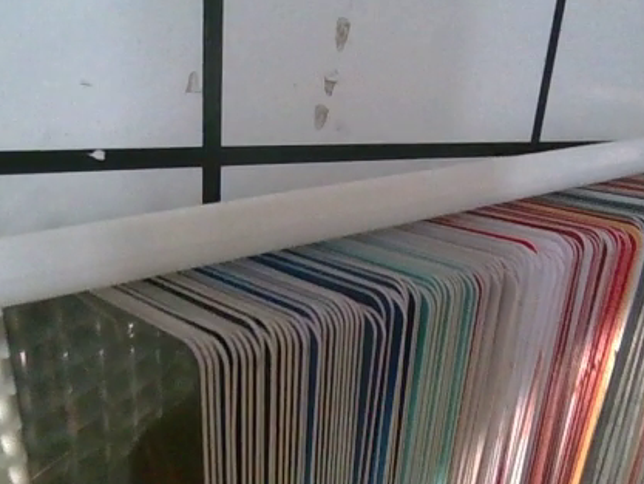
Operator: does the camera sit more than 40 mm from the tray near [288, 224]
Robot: yes
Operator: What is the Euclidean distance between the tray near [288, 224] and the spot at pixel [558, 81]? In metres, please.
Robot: 0.120 m
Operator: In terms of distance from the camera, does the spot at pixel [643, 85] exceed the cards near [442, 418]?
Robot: yes
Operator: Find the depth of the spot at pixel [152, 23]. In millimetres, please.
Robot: 109 mm
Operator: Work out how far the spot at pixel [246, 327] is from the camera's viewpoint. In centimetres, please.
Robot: 7.2 cm
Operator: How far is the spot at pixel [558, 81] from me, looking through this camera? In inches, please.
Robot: 6.9 in
